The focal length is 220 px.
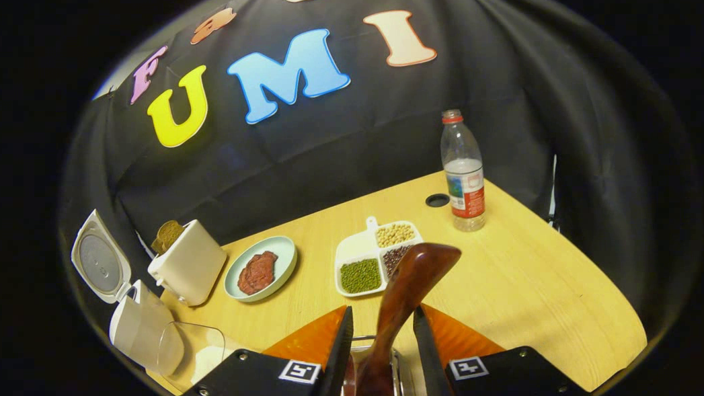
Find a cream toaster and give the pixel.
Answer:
(189, 261)

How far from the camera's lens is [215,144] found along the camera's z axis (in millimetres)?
616

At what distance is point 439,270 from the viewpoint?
92 millimetres

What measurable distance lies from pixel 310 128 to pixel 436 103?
40.9 centimetres

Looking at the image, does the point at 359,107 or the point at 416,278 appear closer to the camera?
the point at 416,278

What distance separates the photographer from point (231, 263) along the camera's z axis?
544 millimetres

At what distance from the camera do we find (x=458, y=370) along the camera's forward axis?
0.162ft

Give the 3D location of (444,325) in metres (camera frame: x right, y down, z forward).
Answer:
(0.052, 0.084, 0.097)

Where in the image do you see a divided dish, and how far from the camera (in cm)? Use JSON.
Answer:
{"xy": [375, 261], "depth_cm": 34.8}

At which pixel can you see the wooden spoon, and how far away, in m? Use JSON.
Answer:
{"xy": [397, 321], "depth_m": 0.105}

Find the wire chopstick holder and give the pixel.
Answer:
(403, 393)

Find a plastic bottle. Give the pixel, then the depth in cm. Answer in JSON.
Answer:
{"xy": [463, 173], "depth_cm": 28.4}

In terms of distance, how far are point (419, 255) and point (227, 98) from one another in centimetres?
77.4

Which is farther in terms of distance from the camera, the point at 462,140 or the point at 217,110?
the point at 217,110

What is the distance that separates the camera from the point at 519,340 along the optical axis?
5.12 inches

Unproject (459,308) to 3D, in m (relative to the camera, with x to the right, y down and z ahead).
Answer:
(0.132, 0.157, 0.213)

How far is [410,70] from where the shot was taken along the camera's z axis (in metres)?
0.556

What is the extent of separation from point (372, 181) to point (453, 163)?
0.429 metres

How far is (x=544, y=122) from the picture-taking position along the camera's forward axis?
0.390m

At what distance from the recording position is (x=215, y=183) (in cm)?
66.7

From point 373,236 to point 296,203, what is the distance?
39.9 centimetres

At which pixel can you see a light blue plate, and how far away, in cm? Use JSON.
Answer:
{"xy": [261, 278], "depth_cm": 39.5}

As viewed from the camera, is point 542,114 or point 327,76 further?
point 327,76
